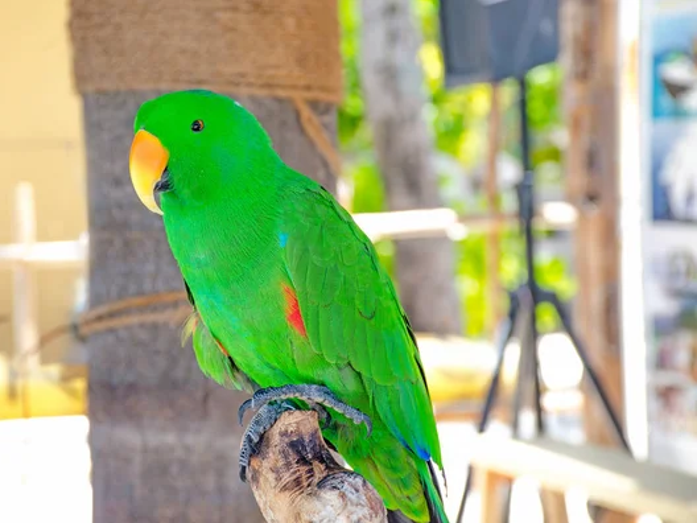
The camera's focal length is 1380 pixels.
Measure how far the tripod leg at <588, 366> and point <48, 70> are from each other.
Estimated: 178.2 centimetres.

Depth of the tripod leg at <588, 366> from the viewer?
Close to 371.8 centimetres.

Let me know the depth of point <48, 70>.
263.3 centimetres, roughly.

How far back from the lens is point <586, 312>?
459.4 centimetres or so.

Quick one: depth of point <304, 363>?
Somewhere near 201.8 centimetres.

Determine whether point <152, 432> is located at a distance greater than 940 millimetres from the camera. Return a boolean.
True

